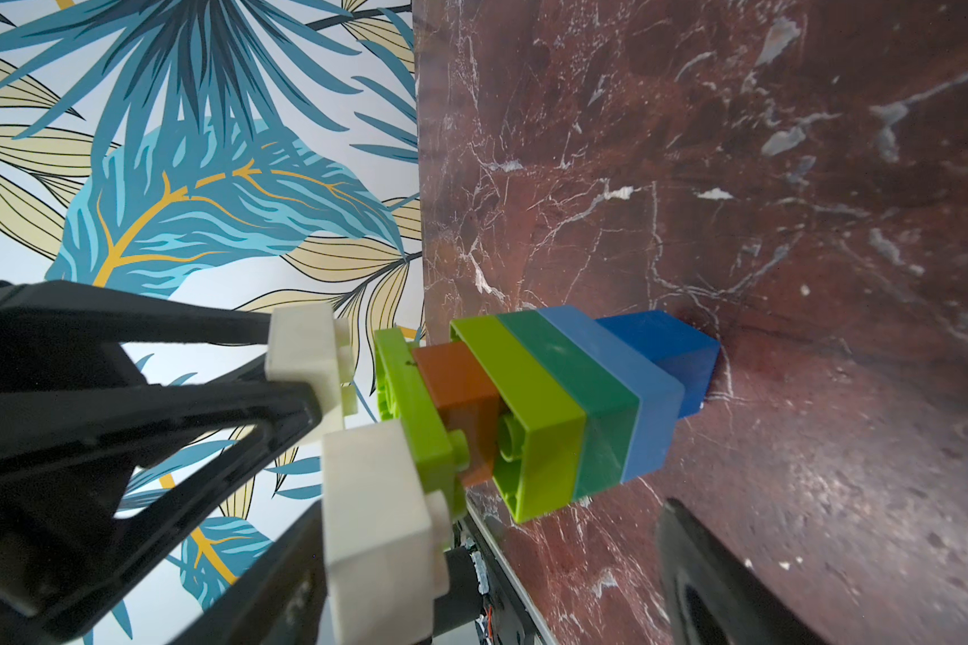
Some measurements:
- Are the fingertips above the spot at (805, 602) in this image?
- yes
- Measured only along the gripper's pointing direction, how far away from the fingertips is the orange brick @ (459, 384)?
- roughly 2.4 cm
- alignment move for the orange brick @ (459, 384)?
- 1.1 cm left / 1.9 cm up
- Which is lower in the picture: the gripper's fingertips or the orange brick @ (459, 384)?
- the gripper's fingertips
